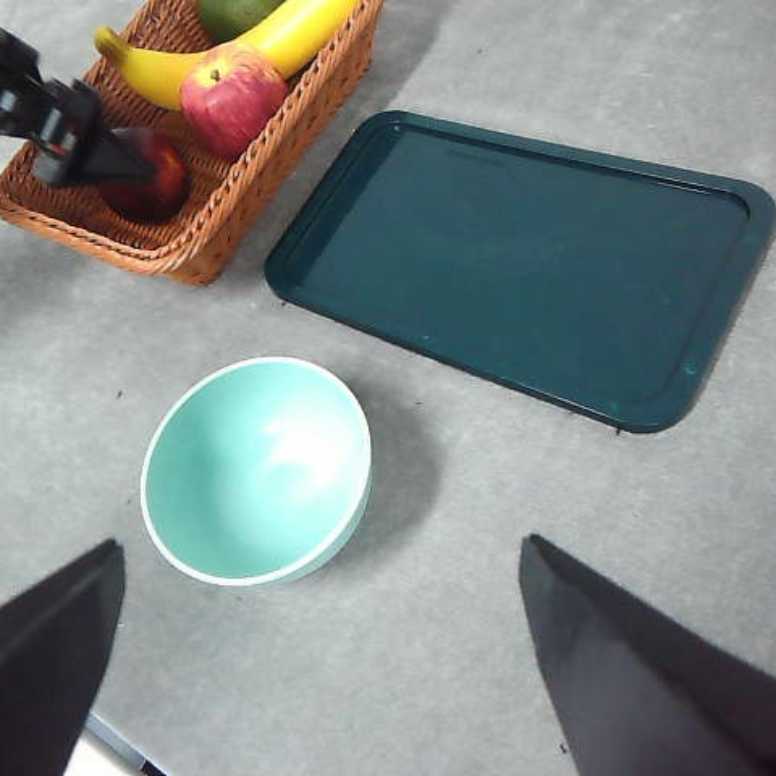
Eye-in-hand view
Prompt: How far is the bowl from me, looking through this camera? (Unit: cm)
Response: From where the picture was taken, the bowl is about 41.7 cm away.

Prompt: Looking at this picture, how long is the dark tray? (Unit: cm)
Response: Judging from the image, the dark tray is about 27.0 cm long.

